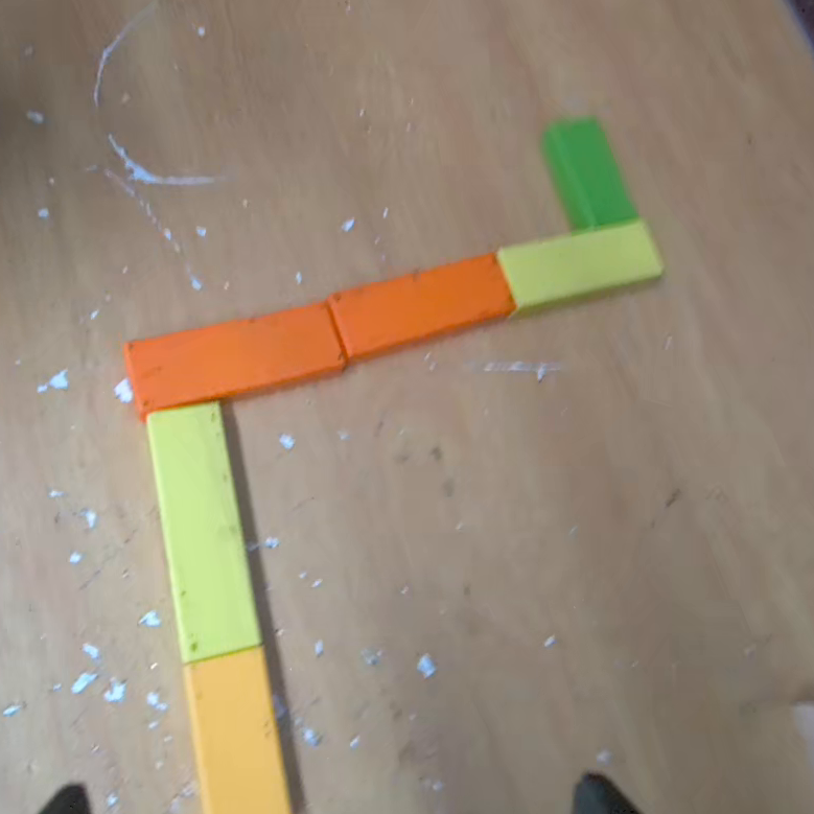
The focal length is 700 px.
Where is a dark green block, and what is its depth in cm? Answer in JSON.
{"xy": [586, 172], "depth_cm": 36.8}
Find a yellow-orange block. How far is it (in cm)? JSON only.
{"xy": [240, 752], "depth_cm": 24.8}
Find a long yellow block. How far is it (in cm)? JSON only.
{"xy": [204, 529], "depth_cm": 26.8}
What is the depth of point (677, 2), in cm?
44.5
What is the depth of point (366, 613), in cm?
28.6
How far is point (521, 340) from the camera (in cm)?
34.1
